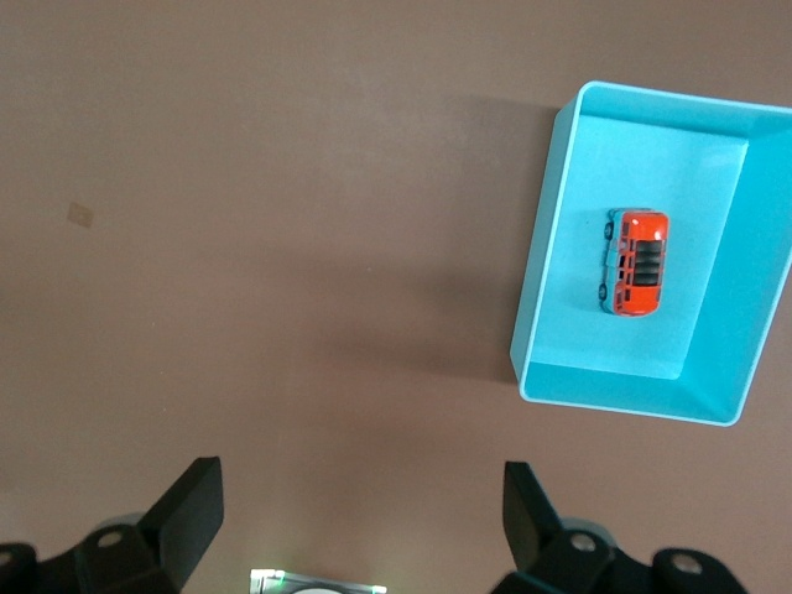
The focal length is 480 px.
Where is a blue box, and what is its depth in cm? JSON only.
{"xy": [699, 160], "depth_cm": 54.3}
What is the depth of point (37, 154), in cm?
56.0
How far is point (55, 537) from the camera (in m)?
0.680
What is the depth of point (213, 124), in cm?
54.8
